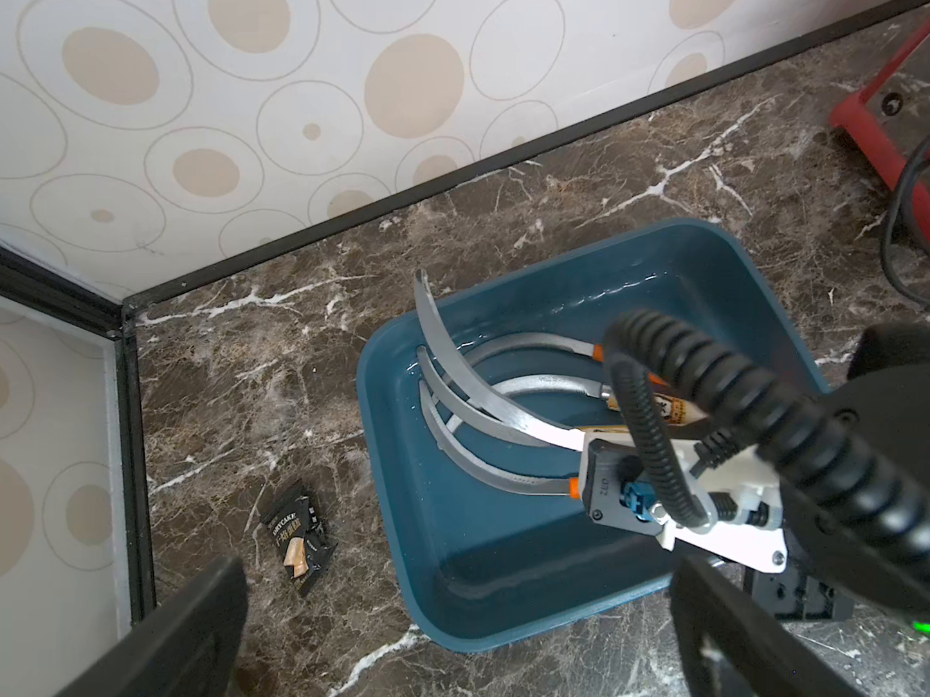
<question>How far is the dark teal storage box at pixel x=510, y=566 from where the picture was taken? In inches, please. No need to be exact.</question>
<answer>Around 15 inches.</answer>
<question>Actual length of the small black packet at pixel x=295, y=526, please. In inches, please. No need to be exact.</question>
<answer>It comes to about 3 inches.</answer>
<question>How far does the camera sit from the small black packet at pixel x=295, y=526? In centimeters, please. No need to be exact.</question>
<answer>38 centimeters, roughly.</answer>
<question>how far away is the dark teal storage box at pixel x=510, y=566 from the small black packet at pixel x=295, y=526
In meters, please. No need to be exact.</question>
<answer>I get 0.19 meters.</answer>
